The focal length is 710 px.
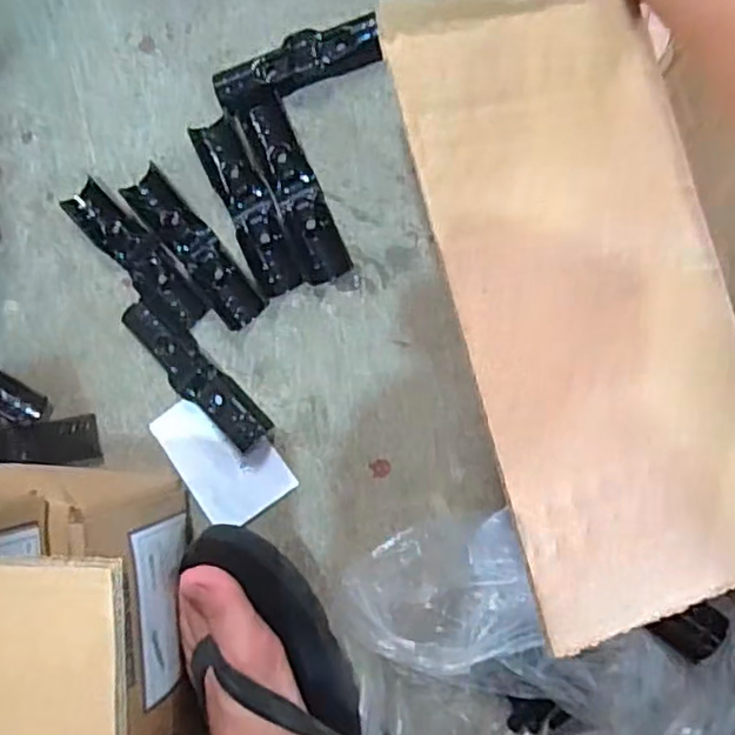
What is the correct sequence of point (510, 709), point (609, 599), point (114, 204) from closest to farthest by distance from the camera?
point (609, 599) → point (510, 709) → point (114, 204)

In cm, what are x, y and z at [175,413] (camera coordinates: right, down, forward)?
(-13.6, 3.3, 50.3)

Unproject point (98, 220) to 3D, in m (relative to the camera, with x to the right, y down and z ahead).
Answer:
(-0.193, -0.105, 0.506)

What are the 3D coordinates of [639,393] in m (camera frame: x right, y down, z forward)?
(0.111, 0.011, 0.287)

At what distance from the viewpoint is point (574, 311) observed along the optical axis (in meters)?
0.285

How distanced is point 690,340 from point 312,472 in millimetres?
270

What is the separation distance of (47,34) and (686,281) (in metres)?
0.473

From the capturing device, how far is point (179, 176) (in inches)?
19.51

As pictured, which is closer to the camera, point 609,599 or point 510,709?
point 609,599

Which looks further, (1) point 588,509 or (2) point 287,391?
(2) point 287,391

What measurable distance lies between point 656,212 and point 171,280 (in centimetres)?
32.8

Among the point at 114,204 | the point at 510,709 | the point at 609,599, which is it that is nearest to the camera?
the point at 609,599

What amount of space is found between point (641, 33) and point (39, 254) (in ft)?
1.386

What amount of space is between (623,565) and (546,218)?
0.462 ft

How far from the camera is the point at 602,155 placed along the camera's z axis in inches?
11.88

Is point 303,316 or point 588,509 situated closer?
point 588,509

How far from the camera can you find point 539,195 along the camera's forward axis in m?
0.289

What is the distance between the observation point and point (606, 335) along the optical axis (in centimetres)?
28.7

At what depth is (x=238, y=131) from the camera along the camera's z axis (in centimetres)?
48.4

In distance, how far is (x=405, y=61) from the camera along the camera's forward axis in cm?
28.4

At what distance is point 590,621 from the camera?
0.264 metres

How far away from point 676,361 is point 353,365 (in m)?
0.233

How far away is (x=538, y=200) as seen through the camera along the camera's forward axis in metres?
0.289
